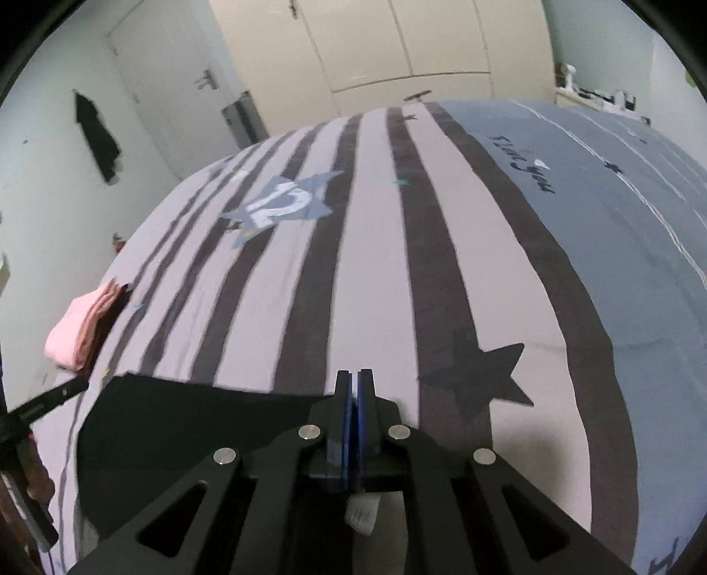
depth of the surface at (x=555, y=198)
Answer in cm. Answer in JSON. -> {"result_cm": 22.1}
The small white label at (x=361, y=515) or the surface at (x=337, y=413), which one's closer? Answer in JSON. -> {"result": "surface at (x=337, y=413)"}
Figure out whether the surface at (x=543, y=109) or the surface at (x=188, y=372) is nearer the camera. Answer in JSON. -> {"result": "surface at (x=188, y=372)"}
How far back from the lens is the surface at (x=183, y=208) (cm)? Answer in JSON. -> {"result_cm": 54.6}
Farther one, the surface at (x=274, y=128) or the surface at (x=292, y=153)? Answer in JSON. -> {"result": "surface at (x=274, y=128)"}
